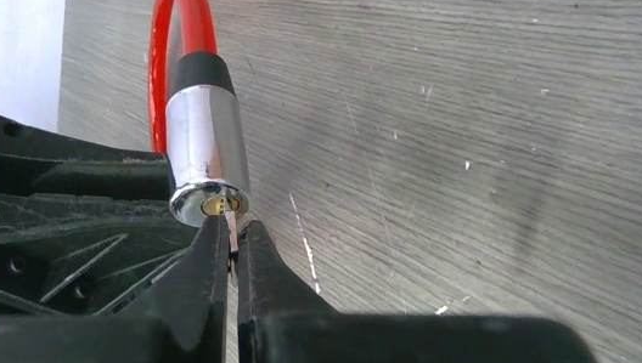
Tell me the distance between the camera and the surface at (253,295). (Unit: centimeters)
8.9 cm

nearer the camera? the surface at (299,151) or the surface at (4,310)
the surface at (4,310)

depth from camera for the surface at (105,44)
(Unit: centimeters)
45.3 cm

the surface at (200,198) further from lens than the surface at (553,109)
no

camera to the surface at (506,74) distance pls
(Unit: centimeters)
19.0 cm

What distance separates the surface at (553,109) from the surface at (253,295)? (Unit: centimeters)
13.1 cm

